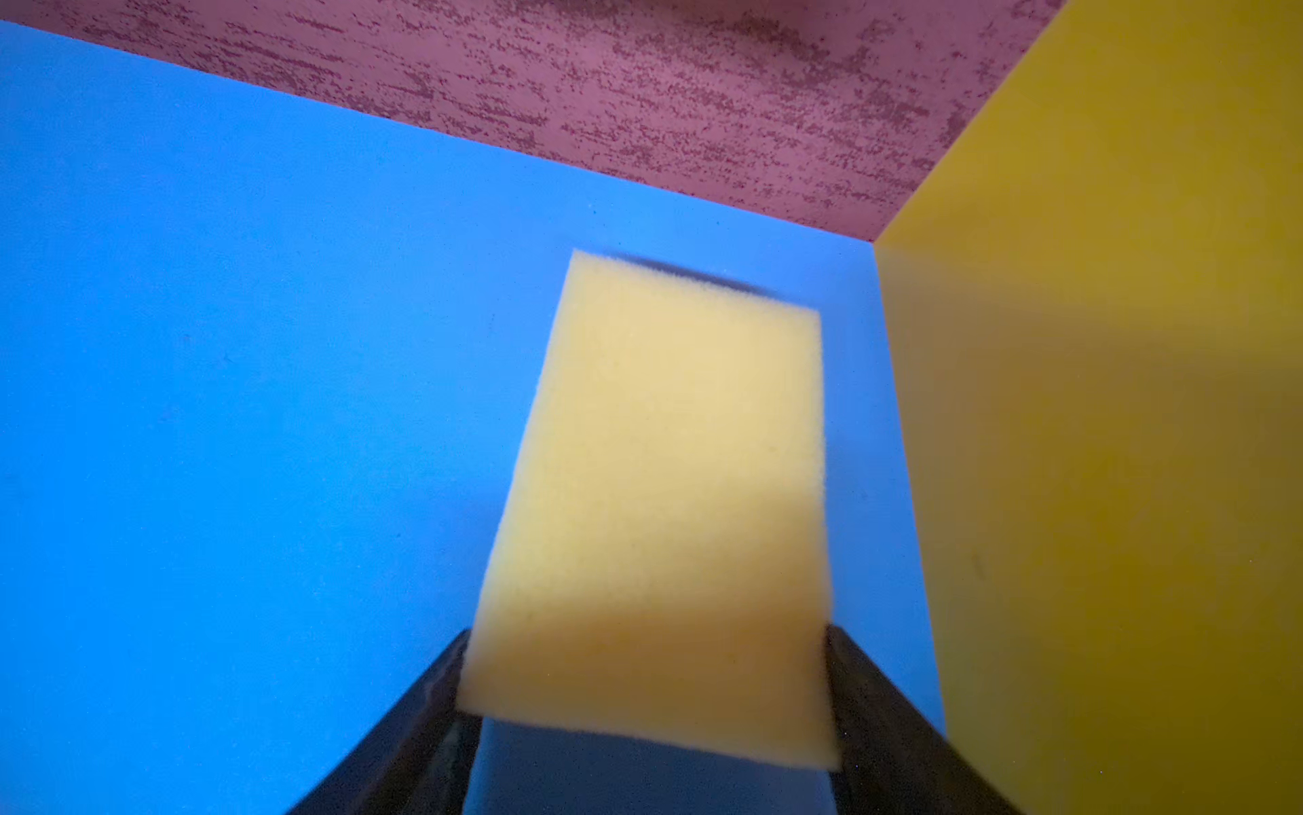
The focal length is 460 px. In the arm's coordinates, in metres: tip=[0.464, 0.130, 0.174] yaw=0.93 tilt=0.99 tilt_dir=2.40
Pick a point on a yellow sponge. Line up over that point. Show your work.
Yellow sponge: at (670, 460)
Spot straight below the gripper: (638, 659)
Offset right in the picture ≈ 0.005 m
Offset up in the picture ≈ 0.035 m
Picture right, in the arm's axes = (cos(yaw), sin(yaw)) = (cos(0.93), sin(0.93)) = (0.598, 0.802)
Picture up, in the arm's axes = (-sin(yaw), cos(yaw)) = (-0.802, 0.598)
Move = offset right · picture right + offset up · picture up = 0.005 · (0.598, 0.802) + 0.035 · (-0.802, 0.598) = (-0.025, 0.025) m
Goal = tip + move = (0.464, 0.130) + (-0.025, 0.025) = (0.439, 0.155) m
Distance to move = √((-0.025)² + 0.025²) = 0.035 m
Lined up before moving (within 0.02 m)? 0.035 ≥ 0.02, so no
